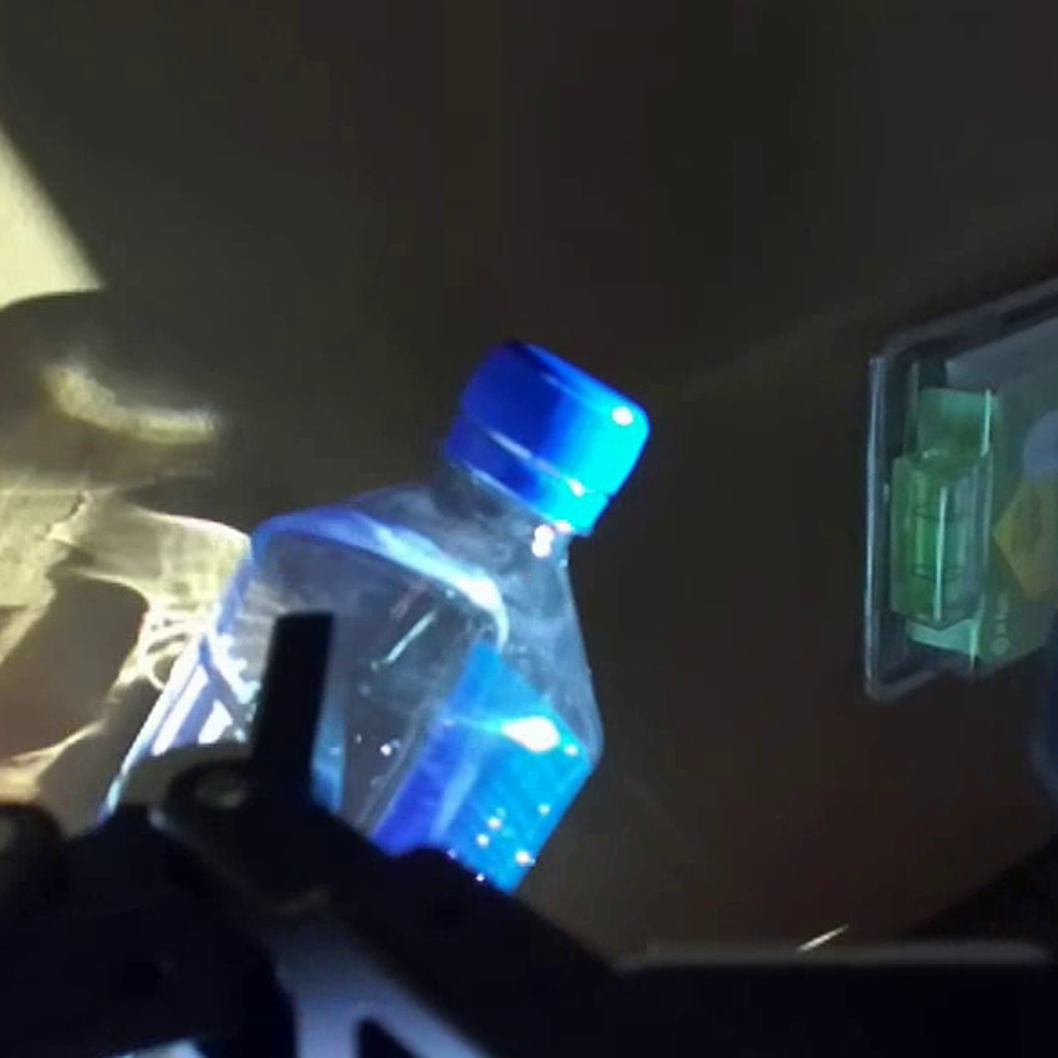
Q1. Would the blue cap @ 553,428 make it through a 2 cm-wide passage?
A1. No.

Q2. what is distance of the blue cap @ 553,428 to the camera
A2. 21.3 cm.

